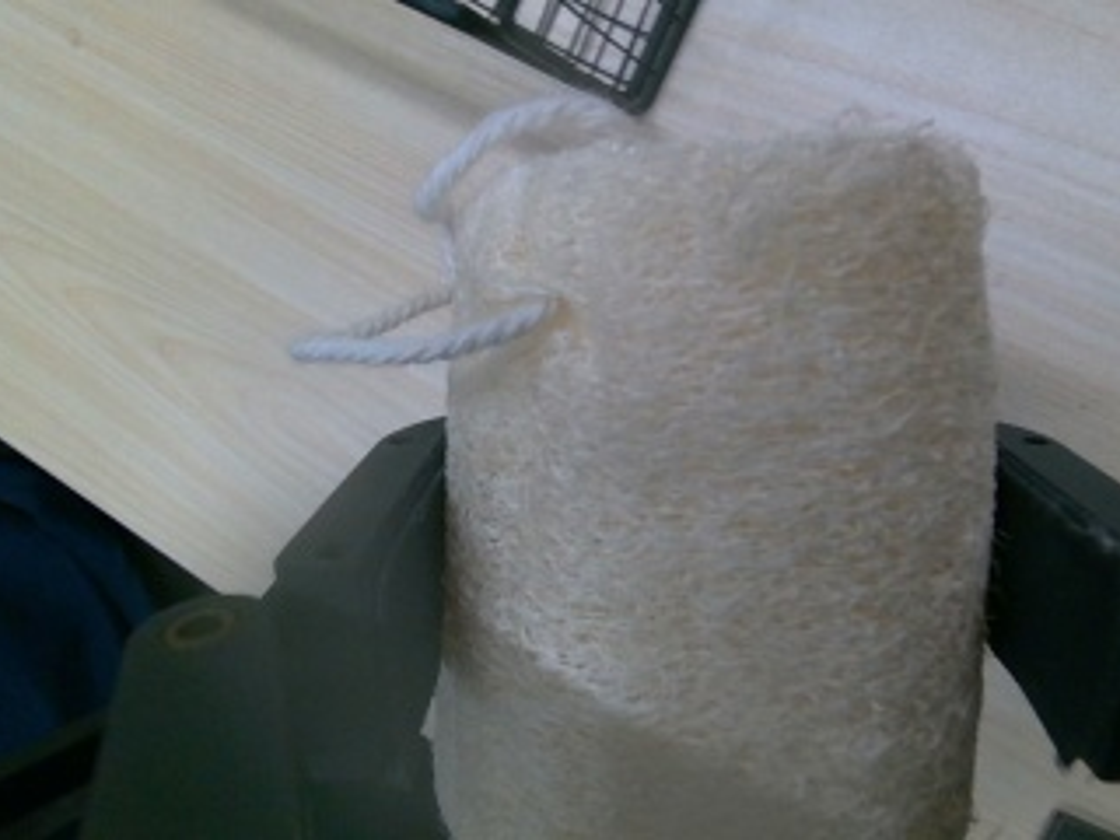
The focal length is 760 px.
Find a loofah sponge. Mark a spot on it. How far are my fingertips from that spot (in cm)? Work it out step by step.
Where the fingertips would meet: at (699, 463), depth: about 11.2 cm
Loofah sponge: at (726, 453), depth: about 6.8 cm
Ahead = object depth - fingertip depth = 6.8 - 11.2 = -4.4 cm
Right of the fingertips: about -0.1 cm
Down from the fingertips: about -0.4 cm
Total distance = sqrt(ahead^2 + right^2 + down^2) = sqrt((-4.4)^2 + (-0.1)^2 + (-0.4)^2) = 4.4 cm
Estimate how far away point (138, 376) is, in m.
0.258
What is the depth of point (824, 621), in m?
0.070
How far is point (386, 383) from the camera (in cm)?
22.6
